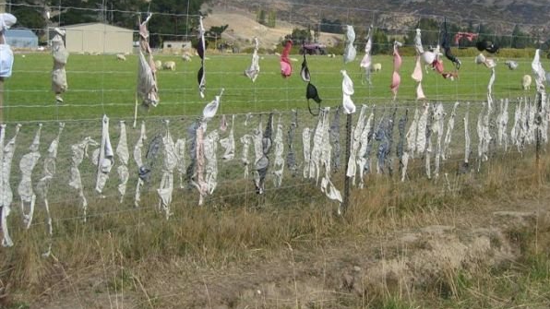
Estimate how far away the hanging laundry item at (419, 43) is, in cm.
976.6
